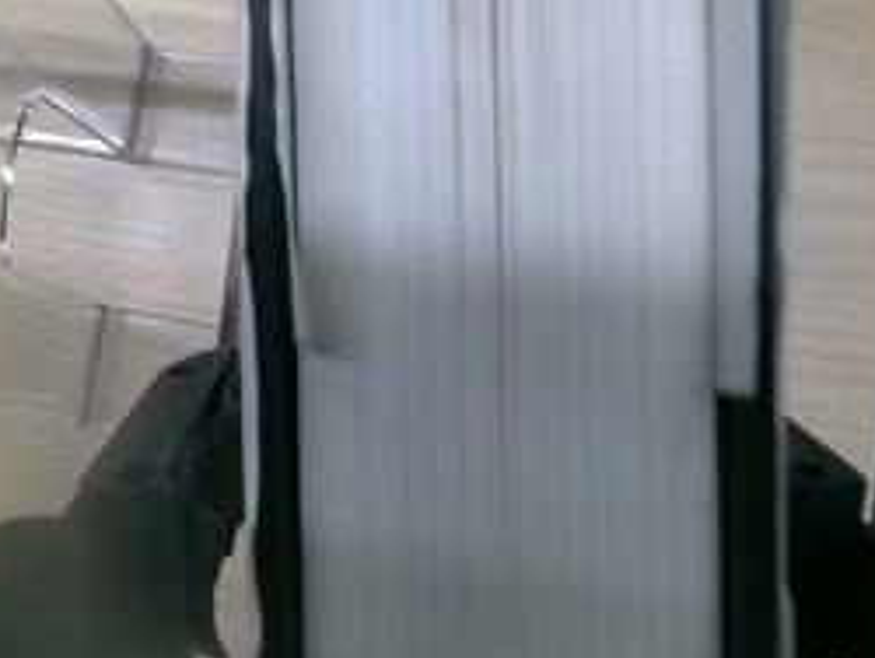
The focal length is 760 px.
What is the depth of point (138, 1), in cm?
28.2
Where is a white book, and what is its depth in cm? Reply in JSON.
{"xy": [509, 204], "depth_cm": 6.3}
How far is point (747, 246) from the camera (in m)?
0.061
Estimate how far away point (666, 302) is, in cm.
6.2
